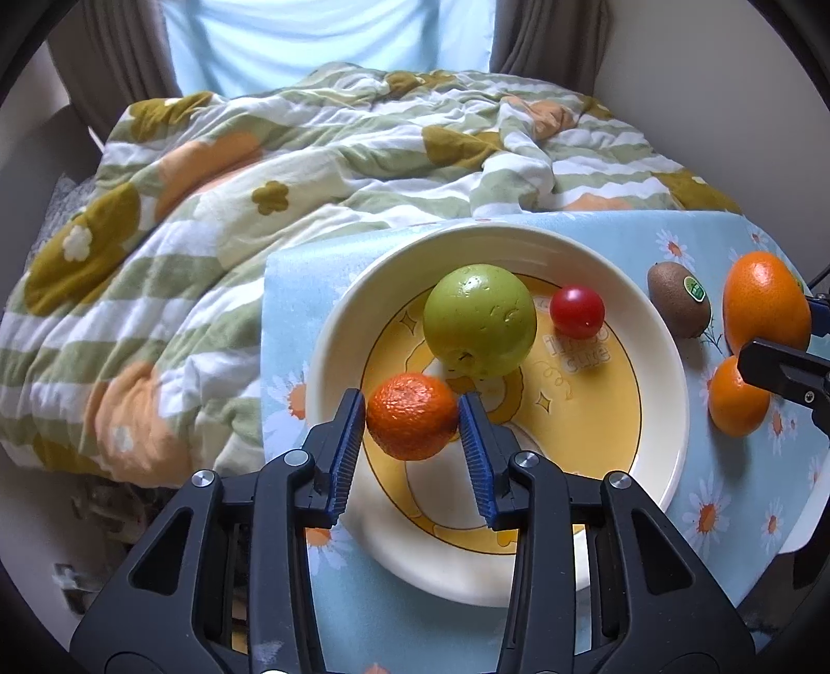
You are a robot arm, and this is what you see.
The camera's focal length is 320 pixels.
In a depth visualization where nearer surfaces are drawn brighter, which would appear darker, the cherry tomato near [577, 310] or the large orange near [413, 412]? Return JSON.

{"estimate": "the cherry tomato"}

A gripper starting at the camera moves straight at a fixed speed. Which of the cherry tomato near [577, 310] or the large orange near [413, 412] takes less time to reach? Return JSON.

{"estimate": "the large orange"}

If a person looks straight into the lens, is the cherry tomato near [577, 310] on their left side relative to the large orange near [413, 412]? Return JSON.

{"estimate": "yes"}

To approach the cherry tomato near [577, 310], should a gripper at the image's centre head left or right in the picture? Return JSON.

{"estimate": "right"}

